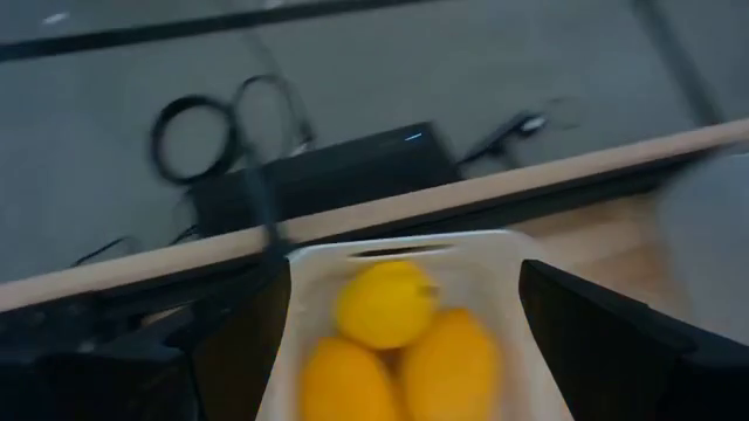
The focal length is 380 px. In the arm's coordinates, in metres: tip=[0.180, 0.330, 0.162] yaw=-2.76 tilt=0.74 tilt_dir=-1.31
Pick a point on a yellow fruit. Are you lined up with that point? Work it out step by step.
Yellow fruit: at (386, 304)
Spot straight below the gripper: (377, 319)
Gap right in the picture ≈ 0.005 m
Gap up in the picture ≈ 0.007 m
Picture right, in the arm's axes = (cos(yaw), sin(yaw)) = (cos(-2.76), sin(-2.76)) = (-0.928, -0.372)
Picture up, in the arm's axes = (-sin(yaw), cos(yaw)) = (0.372, -0.928)
Move = gap right × picture right + gap up × picture up = 0.005 × (-0.928, -0.372) + 0.007 × (0.372, -0.928) = (-0.002, -0.008) m
New position = tip + move = (0.180, 0.330) + (-0.002, -0.008) = (0.178, 0.322) m
Distance to move = √((-0.002)² + (-0.008)²) = 0.008 m
Lined up (within 0.02 m)? 0.008 < 0.02, so yes
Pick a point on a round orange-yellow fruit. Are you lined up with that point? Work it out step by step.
Round orange-yellow fruit: at (346, 387)
Spot straight below the gripper: (377, 319)
Gap right in the picture ≈ -0.015 m
Gap up in the picture ≈ -0.034 m
Picture right, in the arm's axes = (cos(yaw), sin(yaw)) = (cos(-2.76), sin(-2.76)) = (-0.928, -0.372)
Picture up, in the arm's axes = (-sin(yaw), cos(yaw)) = (0.372, -0.928)
Move = gap right × picture right + gap up × picture up = -0.015 × (-0.928, -0.372) + (-0.034) × (0.372, -0.928) = (0.001, 0.037) m
New position = tip + move = (0.180, 0.330) + (0.001, 0.037) = (0.181, 0.367) m
Distance to move = √(0.001² + 0.037²) = 0.037 m
Lined up (within 0.02 m)? 0.037 ≥ 0.02, so no
